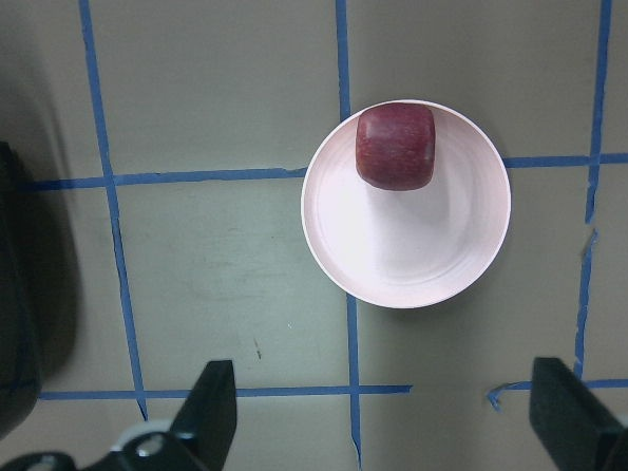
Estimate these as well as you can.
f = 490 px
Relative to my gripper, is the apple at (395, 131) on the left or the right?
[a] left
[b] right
b

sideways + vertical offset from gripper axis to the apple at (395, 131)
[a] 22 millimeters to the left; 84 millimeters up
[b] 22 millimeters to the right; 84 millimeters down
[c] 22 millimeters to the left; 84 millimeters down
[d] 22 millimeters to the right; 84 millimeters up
d

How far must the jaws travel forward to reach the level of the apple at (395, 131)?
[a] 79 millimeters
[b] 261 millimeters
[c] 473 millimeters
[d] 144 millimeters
b

